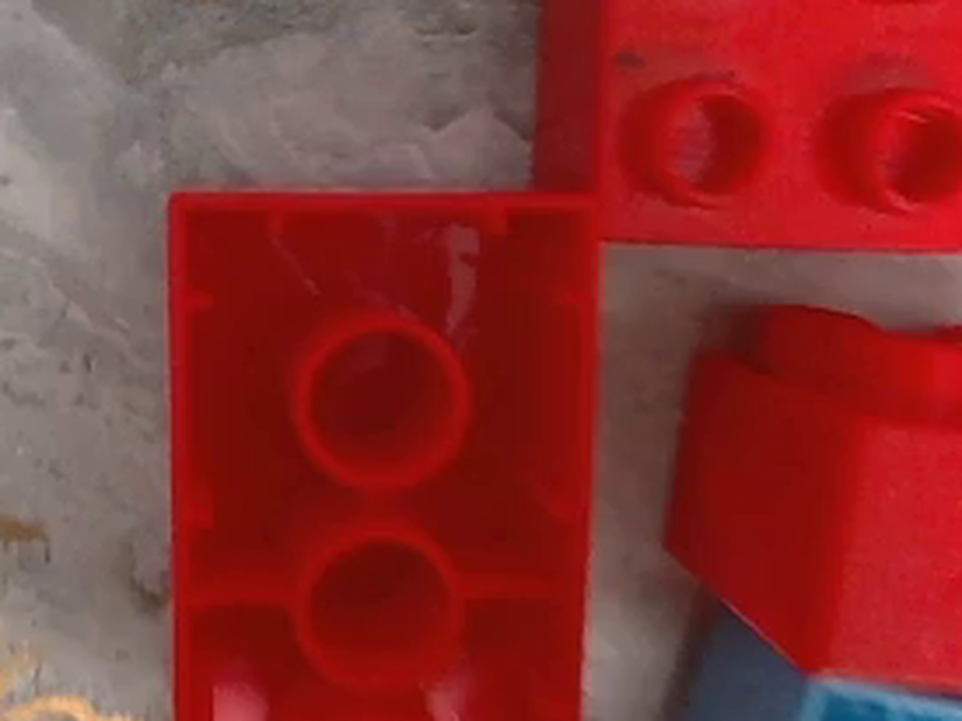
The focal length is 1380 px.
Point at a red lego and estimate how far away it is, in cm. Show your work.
Pixel: (379, 348)
Opposite edges: (176, 598), (582, 598)
Size in the image = 582 - 176 = 406 px
Real size ≈ 3.1 cm
Depth = focal length * real size / size in the image = 1380 * 3.1 / 406 = 10.5 cm
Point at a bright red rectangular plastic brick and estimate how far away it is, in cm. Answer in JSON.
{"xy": [949, 509], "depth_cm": 9.7}
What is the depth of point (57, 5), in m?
0.12
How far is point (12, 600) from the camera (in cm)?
12.4
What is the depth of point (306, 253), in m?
0.11
